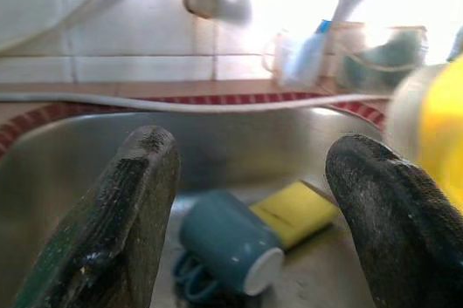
If the gripper fingers can only open to 80 mm, is the mug narrow enough to fit between them? (yes/no)
Answer:
no
In camera terms, the target is the mug seen at (235, 253): what left/right, up/down and forward/back move should the yellow sponge seen at (294, 212) make to get there?
Answer:
77 mm left, 14 mm down, 98 mm back
